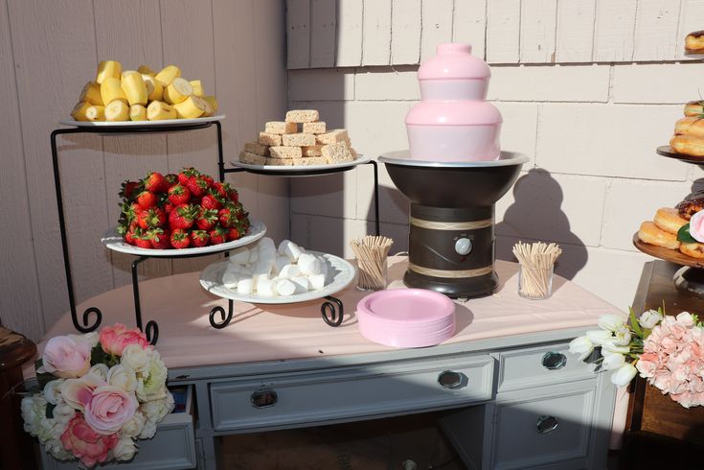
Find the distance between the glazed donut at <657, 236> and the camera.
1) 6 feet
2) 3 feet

1)

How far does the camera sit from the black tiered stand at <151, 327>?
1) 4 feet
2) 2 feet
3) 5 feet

3)

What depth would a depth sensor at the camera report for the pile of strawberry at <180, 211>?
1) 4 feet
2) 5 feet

2)

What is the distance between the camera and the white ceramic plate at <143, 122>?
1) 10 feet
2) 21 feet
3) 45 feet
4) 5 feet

4)

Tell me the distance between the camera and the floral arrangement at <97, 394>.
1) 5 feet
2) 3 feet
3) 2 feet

1)

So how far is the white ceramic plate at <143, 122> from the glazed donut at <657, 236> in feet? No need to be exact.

3 feet

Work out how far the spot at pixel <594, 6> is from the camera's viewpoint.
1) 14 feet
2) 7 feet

2)

